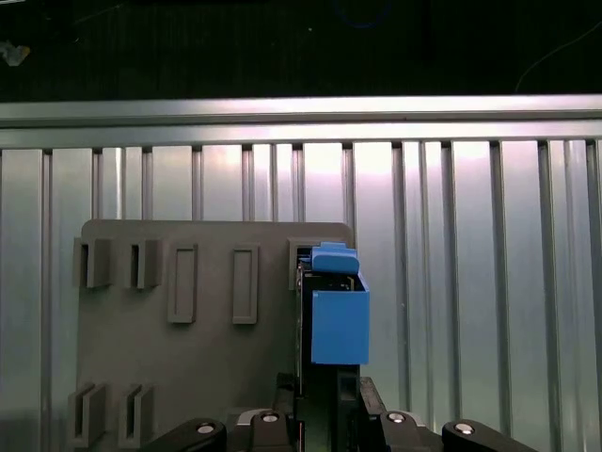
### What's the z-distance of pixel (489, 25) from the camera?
From where the picture was taken, pixel (489, 25) is about 1.134 meters away.

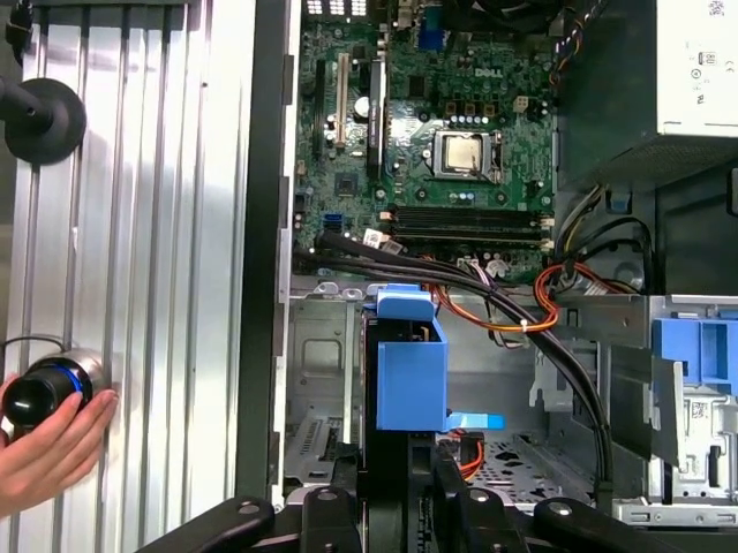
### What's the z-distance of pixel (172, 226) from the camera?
From where the picture was taken, pixel (172, 226) is about 0.440 meters away.

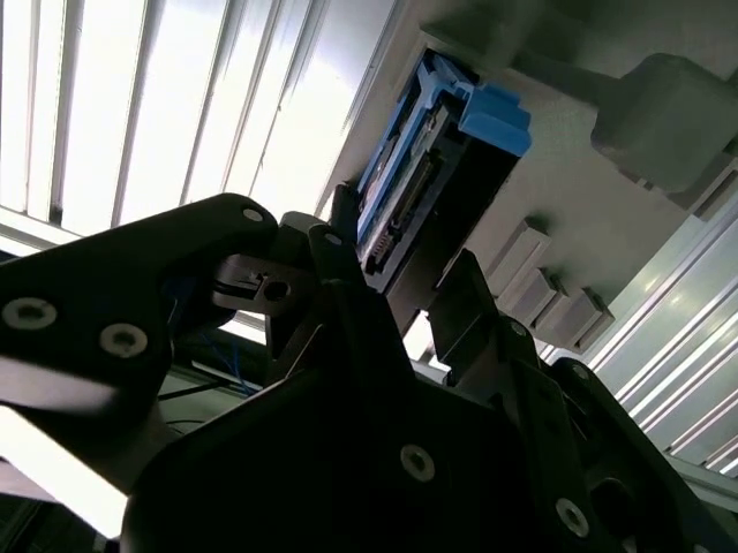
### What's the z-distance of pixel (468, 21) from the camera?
From where the picture was taken, pixel (468, 21) is about 0.230 meters away.

